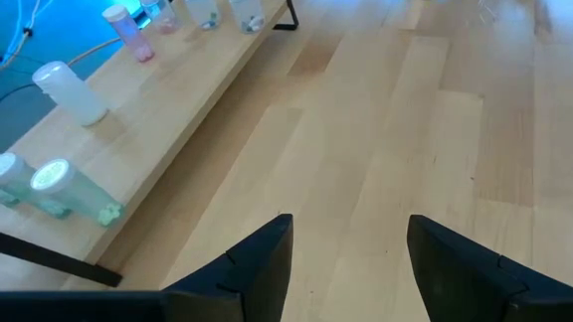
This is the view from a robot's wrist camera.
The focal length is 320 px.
Would shoving the white bottle seen at 56,80 rightward bring it closer to the middle of the picture?
Answer:
yes
If each object's y is its pixel distance from the top edge of the image, which is nearer zero, the small pale bottle seen at 58,181 or the cap seen at 115,12?
Answer:
the cap
If a flash went off at the camera, which object would its light reach last, the cap seen at 115,12 or the small pale bottle seen at 58,181?
Answer:
the cap
If an editor dragged the two together until they overlapped, respecting occlusion by depth, which of the cap seen at 115,12 or the small pale bottle seen at 58,181 would get covered?
Answer:
the cap
